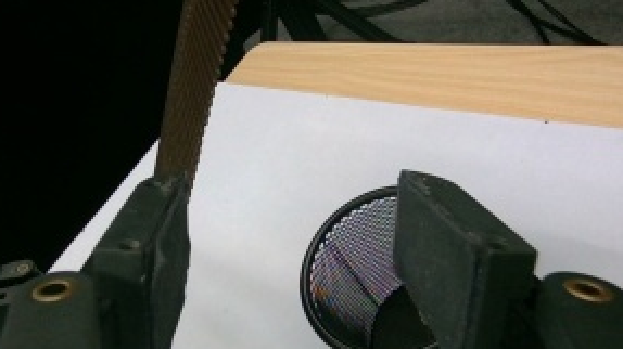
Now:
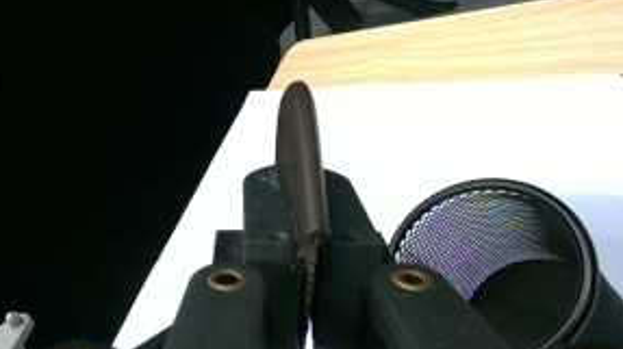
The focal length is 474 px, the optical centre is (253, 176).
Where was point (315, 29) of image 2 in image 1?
[281, 38]
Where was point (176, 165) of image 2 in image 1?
[119, 147]
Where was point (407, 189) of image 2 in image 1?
[340, 195]
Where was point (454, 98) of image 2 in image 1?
[398, 118]
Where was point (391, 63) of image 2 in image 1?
[347, 78]
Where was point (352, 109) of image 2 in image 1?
[303, 113]
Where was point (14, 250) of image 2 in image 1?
out of view
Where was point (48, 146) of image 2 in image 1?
out of view
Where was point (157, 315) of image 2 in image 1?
hidden
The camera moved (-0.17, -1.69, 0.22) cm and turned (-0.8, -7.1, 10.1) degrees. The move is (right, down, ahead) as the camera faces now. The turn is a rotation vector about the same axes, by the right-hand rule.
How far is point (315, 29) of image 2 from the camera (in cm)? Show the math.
In image 1: (281, 38)
Lens distortion: small
Corrected for the turn = (281, 38) rotated by (0.8, 7.1, -10.1) degrees = (315, 21)
Disparity in y = 21 - 29 = -8 px, too small to triangulate
Depth by eye ≈ 167.7 cm
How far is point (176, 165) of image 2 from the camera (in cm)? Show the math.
In image 1: (119, 147)
Lens distortion: small
Corrected for the turn = (119, 147) rotated by (0.8, 7.1, -10.1) degrees = (177, 159)
Disparity in y = 159 - 165 = -6 px, too small to triangulate
Depth by eye ≈ 138.3 cm
